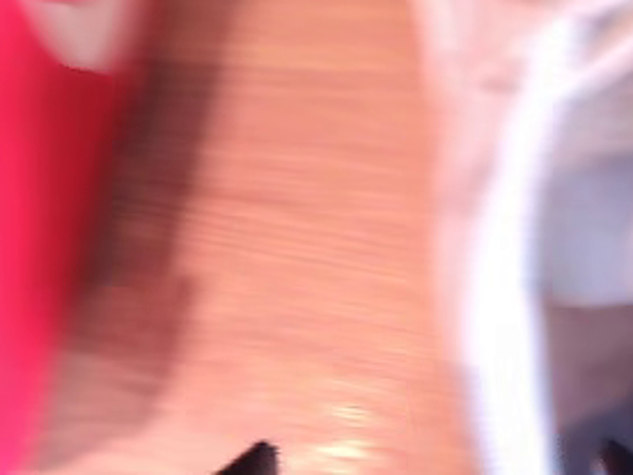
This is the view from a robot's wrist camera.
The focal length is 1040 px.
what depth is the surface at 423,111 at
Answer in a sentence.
That's 25.1 centimeters.
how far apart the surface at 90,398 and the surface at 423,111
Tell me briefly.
Approximately 11.6 centimeters.
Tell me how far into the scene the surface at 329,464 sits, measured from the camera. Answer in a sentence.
The surface at 329,464 sits about 25.7 centimeters away.
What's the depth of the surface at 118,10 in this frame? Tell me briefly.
Estimated at 25.5 centimeters.
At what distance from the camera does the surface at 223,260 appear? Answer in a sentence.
The surface at 223,260 sits about 26.9 centimeters away.
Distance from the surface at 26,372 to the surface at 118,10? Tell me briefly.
Just about 9.0 centimeters.
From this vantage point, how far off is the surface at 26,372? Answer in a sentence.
The depth is 26.1 centimeters.
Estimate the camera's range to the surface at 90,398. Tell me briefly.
28.1 centimeters from the camera.
